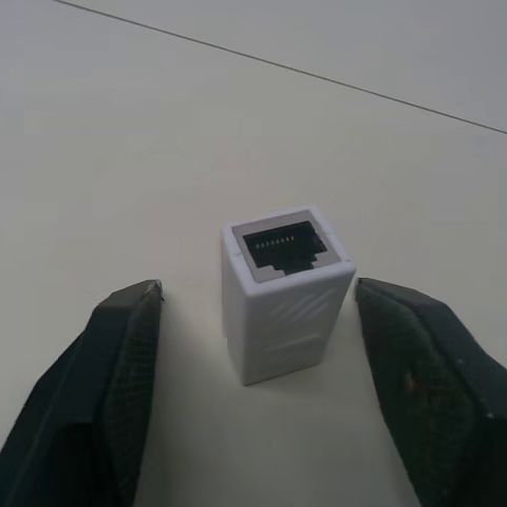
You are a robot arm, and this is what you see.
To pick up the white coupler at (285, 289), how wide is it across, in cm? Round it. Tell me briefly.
The true width of the white coupler at (285, 289) is 3 centimeters.
